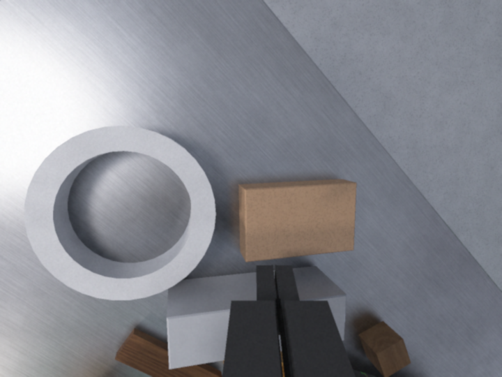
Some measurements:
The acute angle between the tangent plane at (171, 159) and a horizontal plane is 0°.
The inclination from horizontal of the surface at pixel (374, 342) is 90°.
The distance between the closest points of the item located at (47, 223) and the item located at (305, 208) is 19 mm.
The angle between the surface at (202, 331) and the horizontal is 0°.
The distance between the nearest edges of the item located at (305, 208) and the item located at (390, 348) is 86 mm.
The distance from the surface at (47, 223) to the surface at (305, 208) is 154 mm.
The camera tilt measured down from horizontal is 74°.
